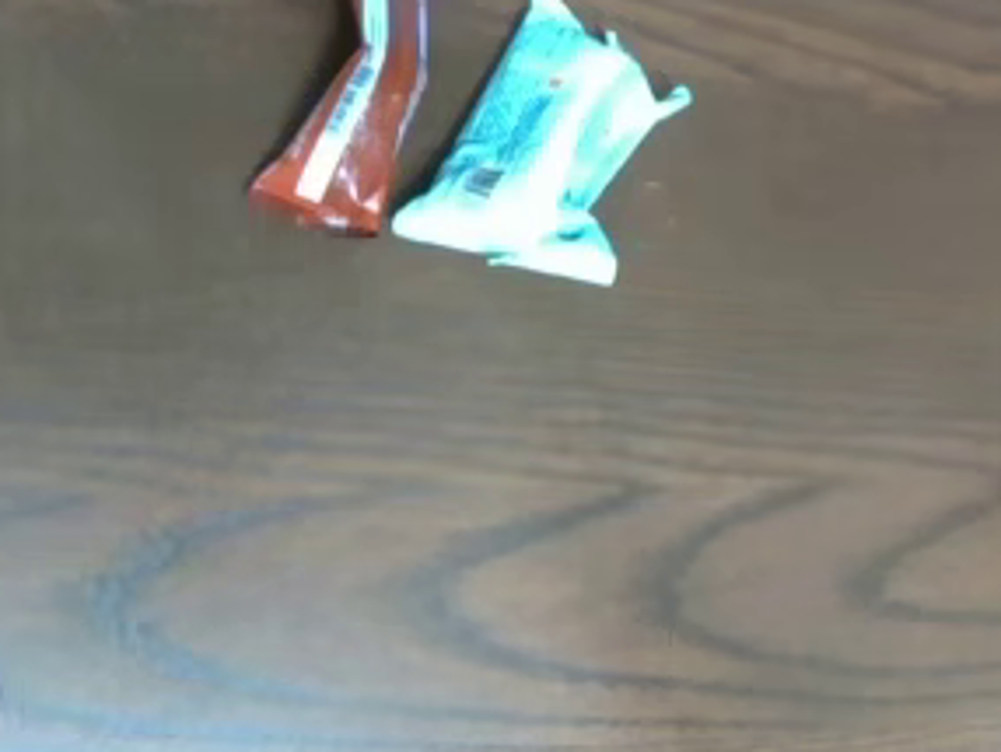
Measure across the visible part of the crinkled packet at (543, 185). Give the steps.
Actual size: about 10.3 cm
Edges: (494, 265), (625, 53)
Size in pixels = sqrt((625 - 494)^2 + (265 - 53)^2) = 249 px
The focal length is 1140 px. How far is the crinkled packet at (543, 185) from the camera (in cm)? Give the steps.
Distance = focal length * actual size / size in pixels = 1140 * 10.3 / 249 = 47.2 cm
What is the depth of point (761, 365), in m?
0.49
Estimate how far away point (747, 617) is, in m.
0.47
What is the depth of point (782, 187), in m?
0.52
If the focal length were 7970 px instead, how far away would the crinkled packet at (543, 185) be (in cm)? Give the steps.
Distance = focal length * actual size / size in pixels = 7970 * 10.3 / 249 = 329.7 cm
